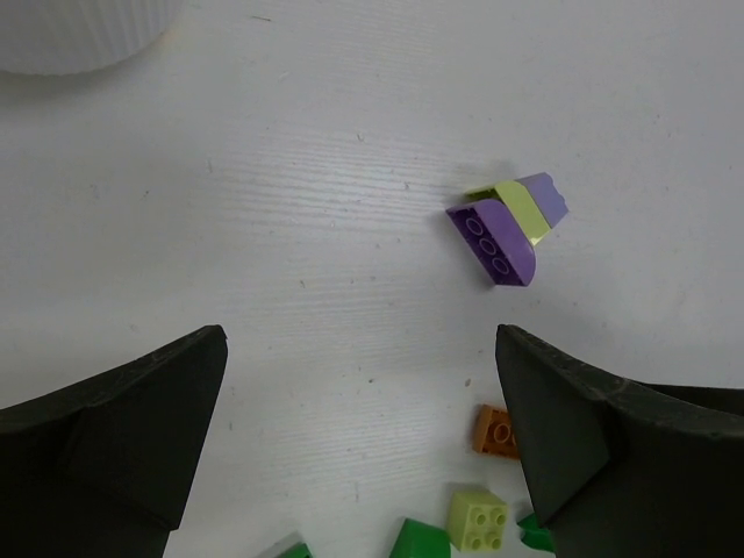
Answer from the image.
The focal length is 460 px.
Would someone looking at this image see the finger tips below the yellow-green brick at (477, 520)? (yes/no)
No
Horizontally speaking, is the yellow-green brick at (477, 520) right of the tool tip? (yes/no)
Yes
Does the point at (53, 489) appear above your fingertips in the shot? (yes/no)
No
